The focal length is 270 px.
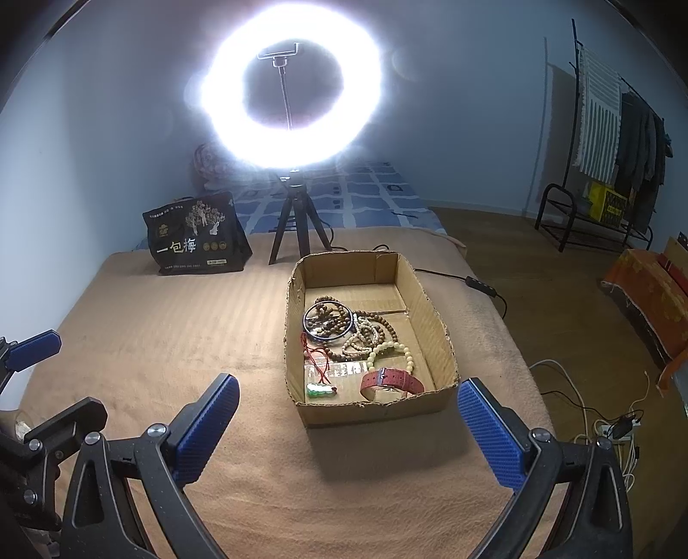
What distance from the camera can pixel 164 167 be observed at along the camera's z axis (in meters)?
0.797

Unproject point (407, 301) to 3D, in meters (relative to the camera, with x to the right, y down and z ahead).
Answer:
(0.093, 0.004, 0.397)

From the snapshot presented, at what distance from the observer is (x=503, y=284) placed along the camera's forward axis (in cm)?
102.4

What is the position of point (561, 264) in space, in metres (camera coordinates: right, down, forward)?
(1.256, -0.198, 1.157)

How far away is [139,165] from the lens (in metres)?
0.647

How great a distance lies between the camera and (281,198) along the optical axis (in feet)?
2.928

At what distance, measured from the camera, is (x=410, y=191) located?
0.957 m

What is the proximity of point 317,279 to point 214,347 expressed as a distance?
0.200 meters

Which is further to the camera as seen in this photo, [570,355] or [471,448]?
[570,355]

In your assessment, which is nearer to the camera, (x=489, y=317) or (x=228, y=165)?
(x=489, y=317)

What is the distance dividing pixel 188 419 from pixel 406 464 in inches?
9.19

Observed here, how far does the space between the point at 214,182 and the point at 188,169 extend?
0.157 meters

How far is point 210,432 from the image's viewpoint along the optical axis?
7.8cm

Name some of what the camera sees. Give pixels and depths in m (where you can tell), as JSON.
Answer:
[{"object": "dark bangle", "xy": [329, 323]}, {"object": "clothes rack", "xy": [575, 93]}, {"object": "green pendant", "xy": [320, 390], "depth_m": 0.289}, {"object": "red watch strap", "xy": [394, 381], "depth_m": 0.239}]

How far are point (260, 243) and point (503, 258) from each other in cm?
119.0

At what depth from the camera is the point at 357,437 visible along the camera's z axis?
25.5 centimetres

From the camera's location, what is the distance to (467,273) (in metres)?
0.502

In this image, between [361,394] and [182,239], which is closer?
[361,394]
